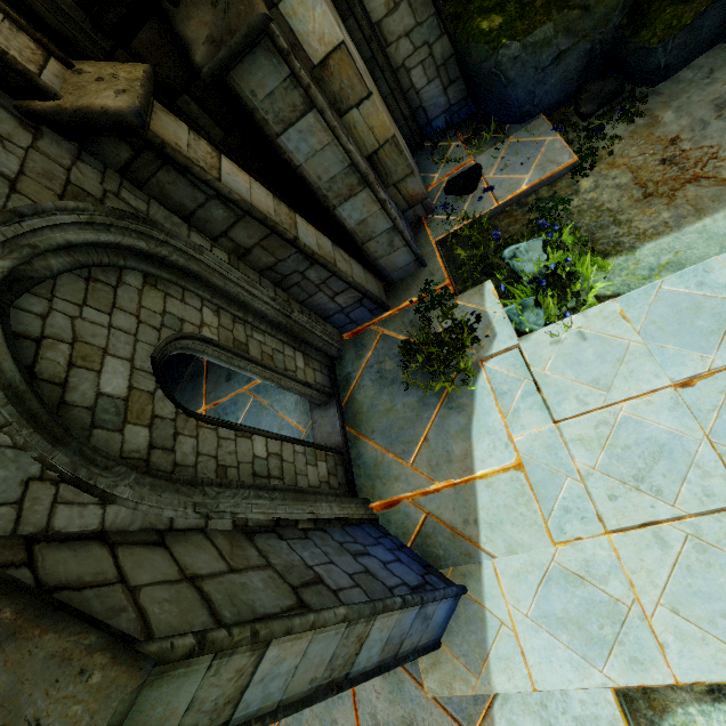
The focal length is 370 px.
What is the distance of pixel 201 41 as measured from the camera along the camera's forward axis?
329cm

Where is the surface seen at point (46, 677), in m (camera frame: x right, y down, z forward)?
(-1.15, 1.15, 1.33)

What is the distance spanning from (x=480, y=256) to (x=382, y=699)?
230 inches

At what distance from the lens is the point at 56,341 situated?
8.59ft

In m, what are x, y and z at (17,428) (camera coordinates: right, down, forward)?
(-1.93, 0.37, 2.04)

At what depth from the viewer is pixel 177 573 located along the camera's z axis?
2.12 metres

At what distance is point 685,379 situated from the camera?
3707mm

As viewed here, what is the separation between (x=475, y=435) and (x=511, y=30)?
552 centimetres

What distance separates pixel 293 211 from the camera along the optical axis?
4724 mm

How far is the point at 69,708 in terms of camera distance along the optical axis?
52.3 inches

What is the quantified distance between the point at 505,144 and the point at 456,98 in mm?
1326

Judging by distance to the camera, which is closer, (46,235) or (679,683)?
(46,235)

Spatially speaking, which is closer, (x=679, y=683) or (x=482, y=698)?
(x=679, y=683)

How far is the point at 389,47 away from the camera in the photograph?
217 inches

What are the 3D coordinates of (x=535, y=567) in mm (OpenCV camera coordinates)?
(1794, 2124, 3781)

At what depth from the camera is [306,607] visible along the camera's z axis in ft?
7.91

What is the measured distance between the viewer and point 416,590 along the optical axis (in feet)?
11.4

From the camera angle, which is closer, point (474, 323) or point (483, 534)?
point (483, 534)

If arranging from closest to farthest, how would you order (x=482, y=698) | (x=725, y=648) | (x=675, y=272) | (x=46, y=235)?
(x=46, y=235) → (x=725, y=648) → (x=482, y=698) → (x=675, y=272)

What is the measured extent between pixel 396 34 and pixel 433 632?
25.6ft

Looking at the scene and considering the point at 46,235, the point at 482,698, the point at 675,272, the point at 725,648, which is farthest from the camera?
the point at 675,272

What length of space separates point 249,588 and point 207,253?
3.28 metres

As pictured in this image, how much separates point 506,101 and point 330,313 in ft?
14.0
